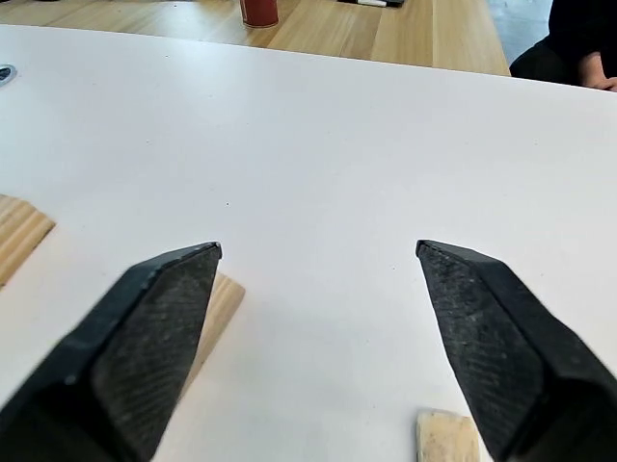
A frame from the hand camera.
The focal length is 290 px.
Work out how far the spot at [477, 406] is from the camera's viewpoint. 2.7 inches
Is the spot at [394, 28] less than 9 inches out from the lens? Nope
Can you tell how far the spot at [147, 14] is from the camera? 18.5 inches
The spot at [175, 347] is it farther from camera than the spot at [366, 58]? Nope
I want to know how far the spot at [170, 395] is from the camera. 2.8 inches
